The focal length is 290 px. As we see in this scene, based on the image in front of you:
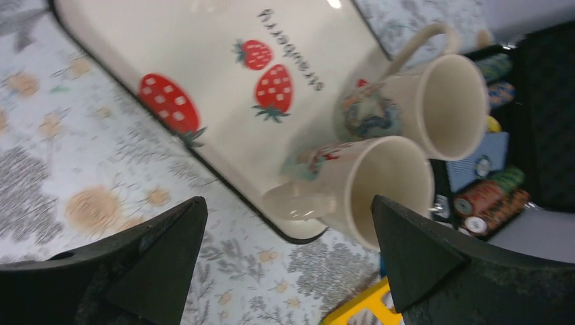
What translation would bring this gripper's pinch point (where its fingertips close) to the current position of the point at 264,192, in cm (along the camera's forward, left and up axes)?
(18.3, 2.9, -1.2)

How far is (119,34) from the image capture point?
0.849 ft

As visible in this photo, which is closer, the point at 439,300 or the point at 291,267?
the point at 439,300

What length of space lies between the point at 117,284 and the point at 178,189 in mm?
230

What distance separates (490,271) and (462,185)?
455mm

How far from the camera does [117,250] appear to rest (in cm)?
7.8

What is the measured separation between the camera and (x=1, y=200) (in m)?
0.234

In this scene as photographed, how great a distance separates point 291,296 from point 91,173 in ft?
0.840

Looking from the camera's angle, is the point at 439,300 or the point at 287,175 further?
the point at 287,175

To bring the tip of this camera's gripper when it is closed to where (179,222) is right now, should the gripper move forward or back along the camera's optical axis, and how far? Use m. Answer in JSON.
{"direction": "back", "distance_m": 0.036}

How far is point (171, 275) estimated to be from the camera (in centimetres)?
10.7

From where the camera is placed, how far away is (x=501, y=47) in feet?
1.503

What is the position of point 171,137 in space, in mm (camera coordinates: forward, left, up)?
(287, 117, 28)

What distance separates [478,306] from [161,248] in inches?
3.64

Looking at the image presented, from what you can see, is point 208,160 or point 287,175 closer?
point 208,160

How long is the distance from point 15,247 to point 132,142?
0.406 feet

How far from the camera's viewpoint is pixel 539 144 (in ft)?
1.599

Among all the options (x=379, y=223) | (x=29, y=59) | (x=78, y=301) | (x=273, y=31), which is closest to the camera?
(x=78, y=301)

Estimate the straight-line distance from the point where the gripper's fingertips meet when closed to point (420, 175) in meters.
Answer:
0.153

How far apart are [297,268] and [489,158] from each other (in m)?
0.360

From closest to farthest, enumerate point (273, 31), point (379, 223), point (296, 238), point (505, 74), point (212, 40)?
point (379, 223) < point (212, 40) < point (273, 31) < point (296, 238) < point (505, 74)

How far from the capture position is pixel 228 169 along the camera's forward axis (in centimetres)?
31.2

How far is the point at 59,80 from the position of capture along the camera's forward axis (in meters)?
0.245

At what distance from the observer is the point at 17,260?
24.1 cm

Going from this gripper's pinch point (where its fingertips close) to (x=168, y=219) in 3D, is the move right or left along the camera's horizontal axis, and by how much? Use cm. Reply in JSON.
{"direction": "left", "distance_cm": 4.4}

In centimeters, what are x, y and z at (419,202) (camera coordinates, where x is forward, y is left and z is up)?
(25.6, -11.3, -3.2)

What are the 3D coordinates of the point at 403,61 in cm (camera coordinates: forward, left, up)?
(32.8, -12.8, 11.8)
